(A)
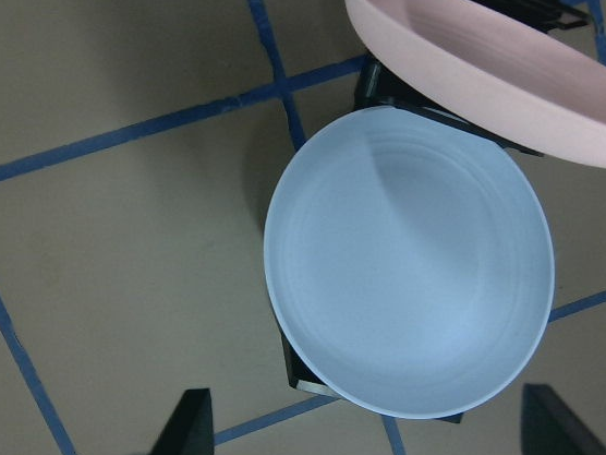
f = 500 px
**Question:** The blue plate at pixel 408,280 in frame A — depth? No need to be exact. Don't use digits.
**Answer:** Thirty-six centimetres.

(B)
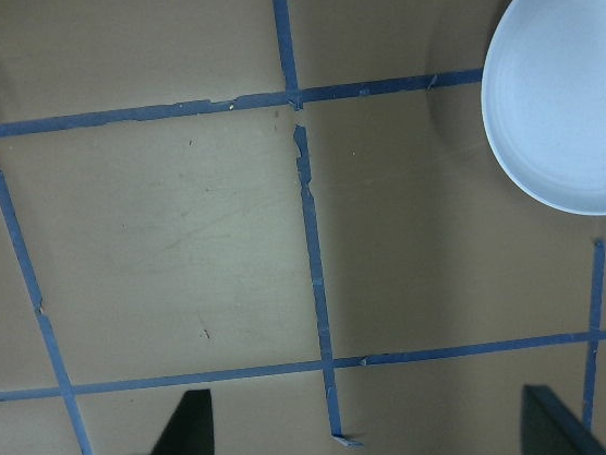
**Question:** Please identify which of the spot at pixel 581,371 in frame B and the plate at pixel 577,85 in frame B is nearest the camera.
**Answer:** The plate at pixel 577,85 in frame B.

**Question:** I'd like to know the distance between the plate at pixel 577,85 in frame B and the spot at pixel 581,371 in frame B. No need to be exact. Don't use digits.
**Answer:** Twenty-seven centimetres.

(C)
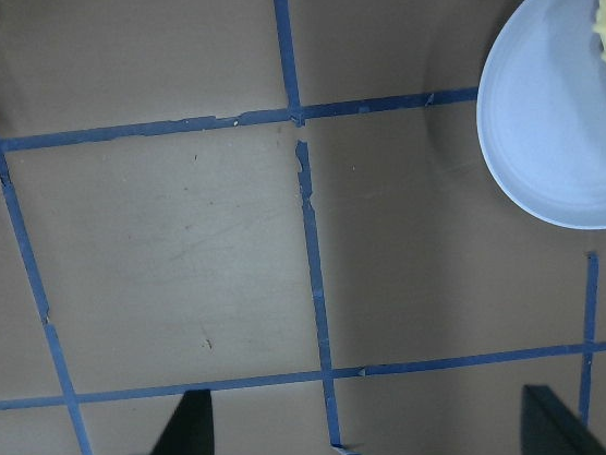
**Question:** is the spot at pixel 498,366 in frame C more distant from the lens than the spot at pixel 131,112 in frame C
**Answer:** Yes.

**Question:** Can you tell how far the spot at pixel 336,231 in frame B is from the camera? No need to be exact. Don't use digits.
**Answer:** Forty-two centimetres.

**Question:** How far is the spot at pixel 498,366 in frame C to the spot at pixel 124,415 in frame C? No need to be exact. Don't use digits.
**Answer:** Thirty-six centimetres.

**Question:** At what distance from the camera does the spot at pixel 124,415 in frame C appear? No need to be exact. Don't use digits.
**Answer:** Fifty centimetres.

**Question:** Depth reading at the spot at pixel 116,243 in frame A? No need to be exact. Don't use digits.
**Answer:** Thirty-five centimetres.

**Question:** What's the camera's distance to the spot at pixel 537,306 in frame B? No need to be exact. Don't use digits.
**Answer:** Forty-four centimetres.

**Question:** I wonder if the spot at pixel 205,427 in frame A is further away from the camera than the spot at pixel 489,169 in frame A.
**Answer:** No.

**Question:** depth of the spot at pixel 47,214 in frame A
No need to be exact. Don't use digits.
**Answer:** Thirty-four centimetres.

